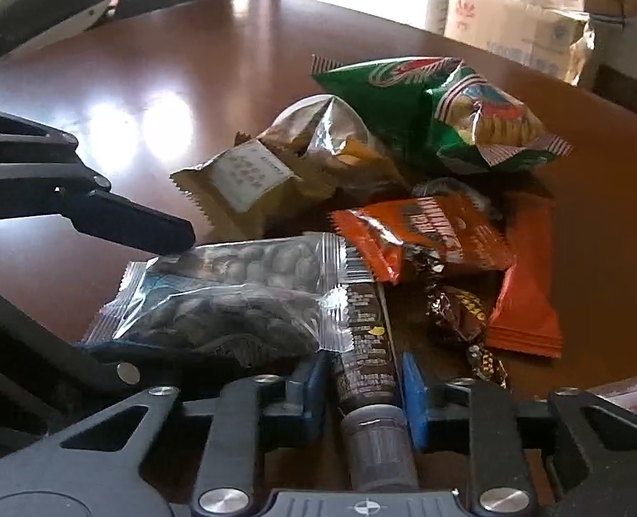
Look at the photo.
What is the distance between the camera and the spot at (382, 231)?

The depth is 205 millimeters.

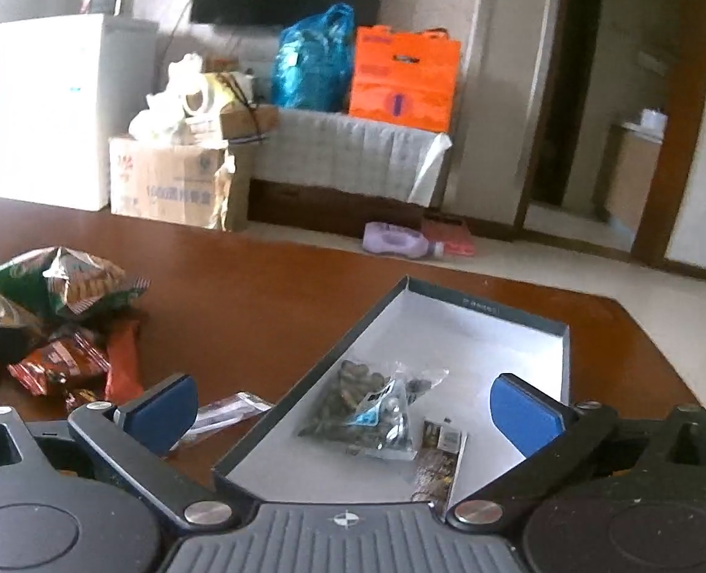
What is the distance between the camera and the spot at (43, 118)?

The depth is 1568 millimeters.

